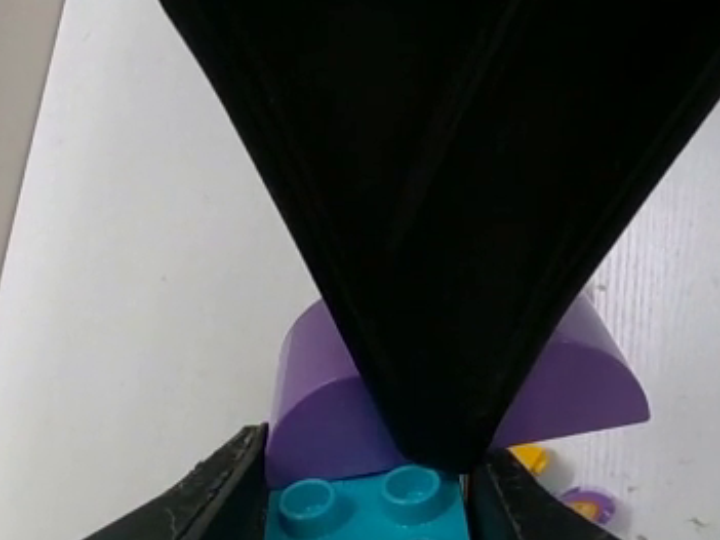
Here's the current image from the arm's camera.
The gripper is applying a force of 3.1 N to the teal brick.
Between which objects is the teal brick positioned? The teal brick is between the two dark gripper fingers.
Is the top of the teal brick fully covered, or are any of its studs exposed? Some of its studs are exposed.
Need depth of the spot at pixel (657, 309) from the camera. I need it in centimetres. around 40.0 centimeters
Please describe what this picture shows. A large black tapered part hangs over a white surface, in front of curved purple blocks and a teal studded brick flanked by dark gripper fingers, with small yellow and purple items nearby.
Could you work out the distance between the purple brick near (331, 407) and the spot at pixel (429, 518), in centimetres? around 2.2 centimeters
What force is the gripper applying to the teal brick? 3.1 N
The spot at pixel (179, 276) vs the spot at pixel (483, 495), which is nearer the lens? the spot at pixel (483, 495)
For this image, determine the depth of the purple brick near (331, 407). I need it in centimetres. around 12.2 centimeters
